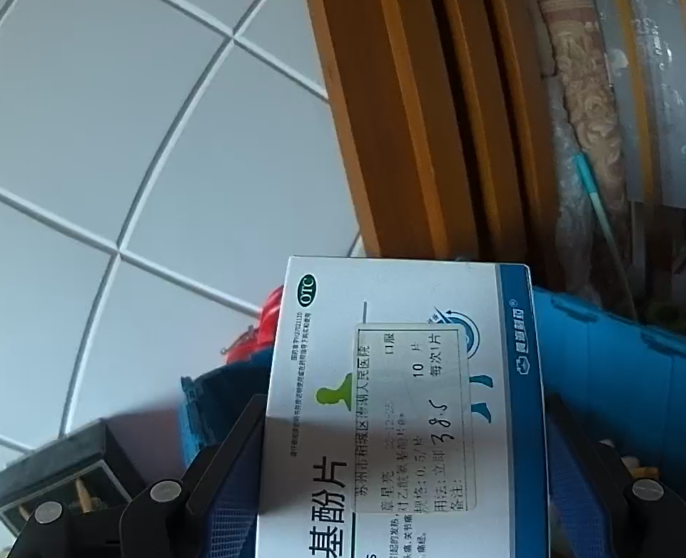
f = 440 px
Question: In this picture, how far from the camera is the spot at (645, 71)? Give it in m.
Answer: 0.977 m.

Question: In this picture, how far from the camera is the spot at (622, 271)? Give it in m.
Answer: 1.035 m.

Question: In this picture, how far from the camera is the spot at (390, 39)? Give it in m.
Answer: 0.715 m.

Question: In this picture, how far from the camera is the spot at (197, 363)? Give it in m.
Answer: 0.786 m.

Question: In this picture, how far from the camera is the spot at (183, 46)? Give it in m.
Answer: 0.661 m.

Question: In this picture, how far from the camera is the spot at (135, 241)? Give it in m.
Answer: 0.697 m.

